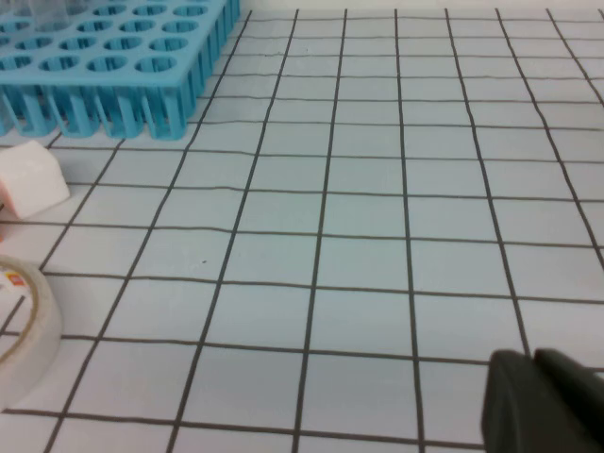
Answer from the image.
Compute the depth of the spot at pixel <497, 348> in camera coordinates.

approximately 10.5 inches

The spot at pixel <552, 327> nearer to the lens than the white block at <28, 174>?

yes

What is the depth value of the spot at pixel <252, 333>?

approximately 10.9 inches

Which is closest to the camera between the spot at pixel <289, 44> and the spot at pixel <160, 107>?

the spot at pixel <160, 107>

Estimate depth: the spot at pixel <50, 334>.

approximately 10.3 inches

dist the white block at <28, 174> to the spot at pixel <378, 243>?

approximately 8.2 inches

